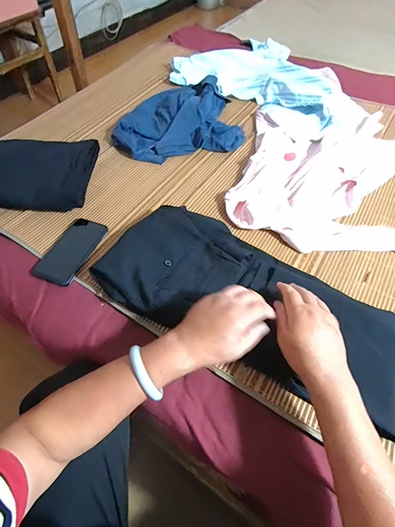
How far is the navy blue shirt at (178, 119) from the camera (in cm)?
82.7
